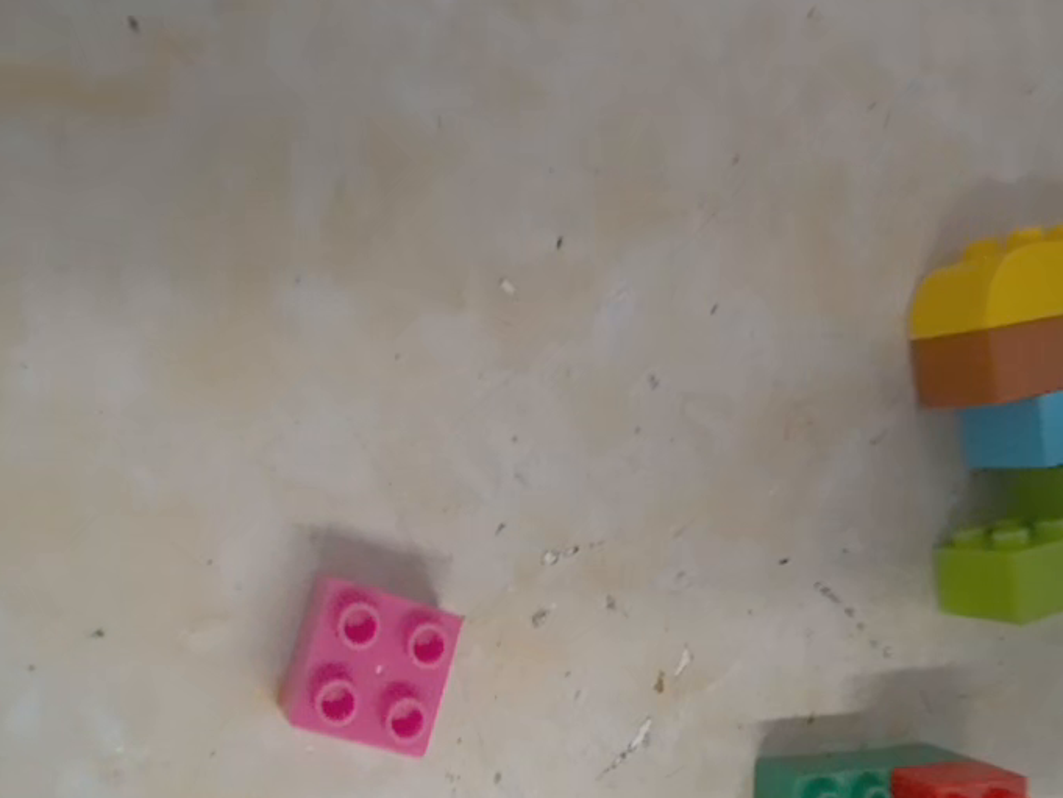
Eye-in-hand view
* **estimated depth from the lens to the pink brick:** 23.2 cm
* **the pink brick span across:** 3.5 cm
